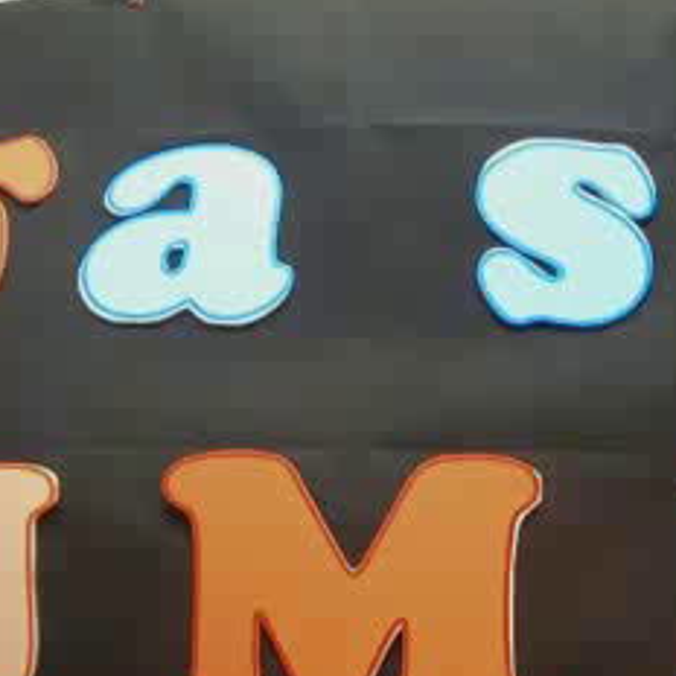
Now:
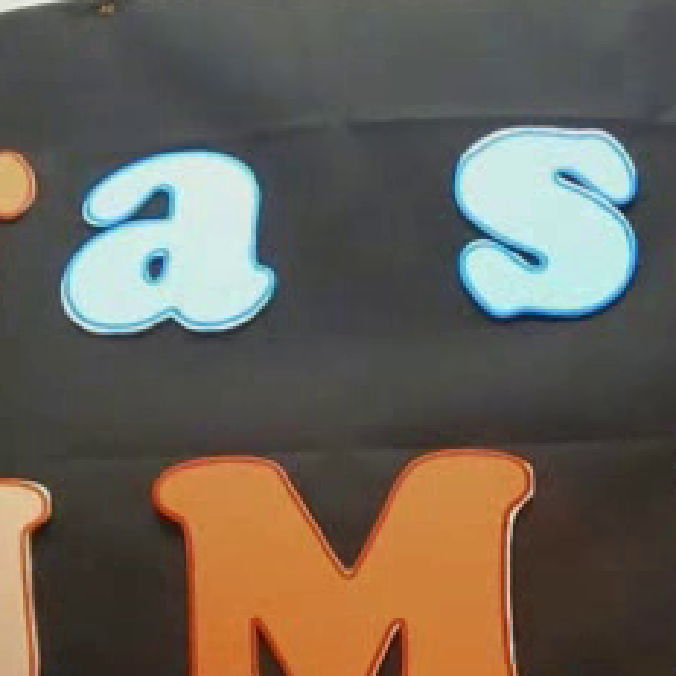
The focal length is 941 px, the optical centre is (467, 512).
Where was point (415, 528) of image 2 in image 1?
[421, 530]
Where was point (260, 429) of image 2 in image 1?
[272, 425]
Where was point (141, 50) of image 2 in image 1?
[169, 43]
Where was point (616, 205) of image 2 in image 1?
[634, 219]
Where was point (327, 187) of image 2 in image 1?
[349, 188]
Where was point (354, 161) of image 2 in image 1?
[376, 163]
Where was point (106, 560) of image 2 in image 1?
[111, 549]
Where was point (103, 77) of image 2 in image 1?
[129, 67]
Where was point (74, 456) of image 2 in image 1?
[84, 443]
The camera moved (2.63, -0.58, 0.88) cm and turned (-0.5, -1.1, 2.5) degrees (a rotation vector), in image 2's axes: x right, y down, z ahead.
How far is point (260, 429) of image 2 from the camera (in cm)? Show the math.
Same point in image 1: (272, 425)
Lens distortion: too large to triangulate
Depth by eye ≈ 93.5 cm
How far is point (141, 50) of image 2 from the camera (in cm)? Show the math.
Same point in image 1: (169, 43)
Lens distortion: too large to triangulate
Depth by eye ≈ 98.1 cm
